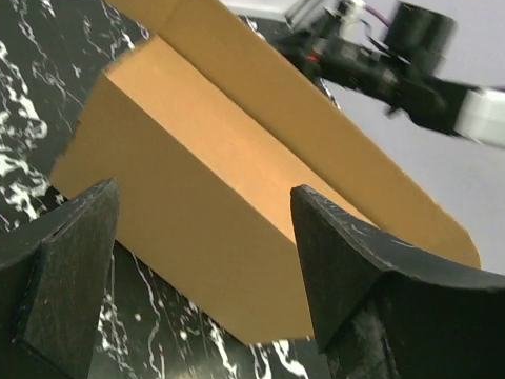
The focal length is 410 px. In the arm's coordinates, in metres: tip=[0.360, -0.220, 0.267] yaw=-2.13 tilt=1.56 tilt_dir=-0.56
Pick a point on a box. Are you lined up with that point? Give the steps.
Box: at (204, 123)
Going straight down, the gripper lands at: (33, 341)
Offset right in the image ≈ 0.039 m
Offset up in the image ≈ 0.105 m
Image right, in the arm's axes = (cos(yaw), sin(yaw)) = (cos(-2.13), sin(-2.13)) = (-0.531, -0.848)
Image up, in the arm's axes = (-sin(yaw), cos(yaw)) = (0.848, -0.531)
Move = offset right × image right + offset up × image up = 0.039 × (-0.531, -0.848) + 0.105 × (0.848, -0.531) = (0.068, -0.089) m
Target = tip + move = (0.360, -0.220) + (0.068, -0.089) = (0.428, -0.309) m
Length of the move = √(0.068² + (-0.089)²) = 0.112 m
Lined up (within 0.02 m)? 0.112 ≥ 0.02, so no
